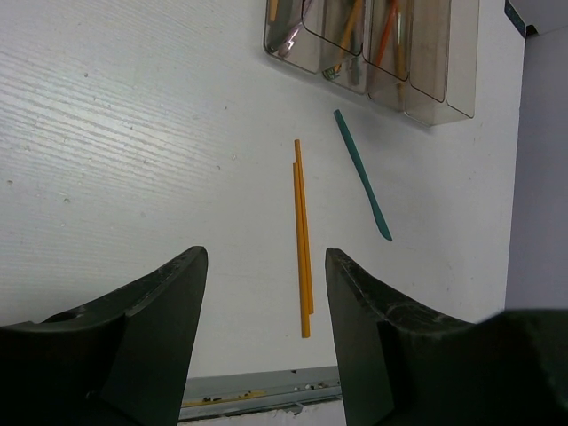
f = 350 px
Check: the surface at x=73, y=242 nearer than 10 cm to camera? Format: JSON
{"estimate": false}
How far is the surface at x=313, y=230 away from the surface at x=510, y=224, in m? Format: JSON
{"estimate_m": 0.539}
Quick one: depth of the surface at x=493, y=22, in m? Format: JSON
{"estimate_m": 0.653}
